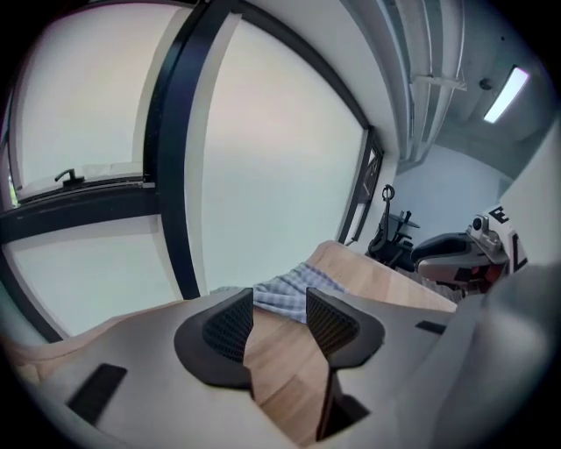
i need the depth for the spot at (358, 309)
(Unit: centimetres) Around 6.2cm
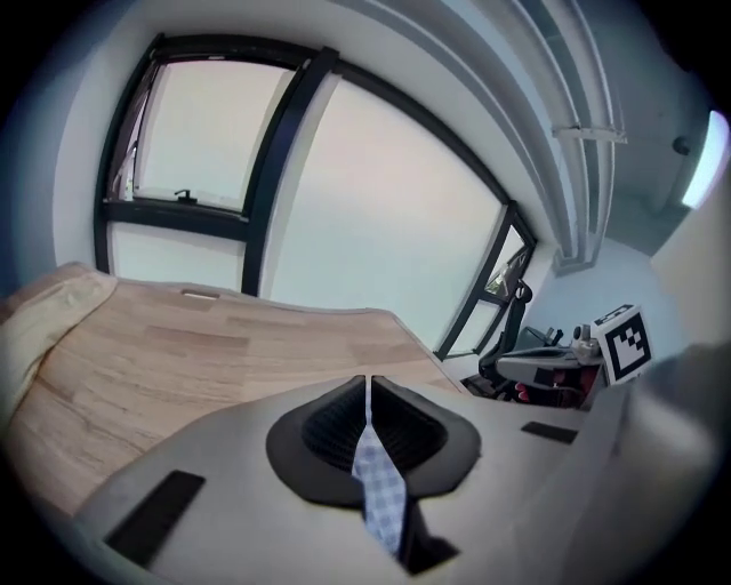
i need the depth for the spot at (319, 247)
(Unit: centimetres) Around 85.0cm
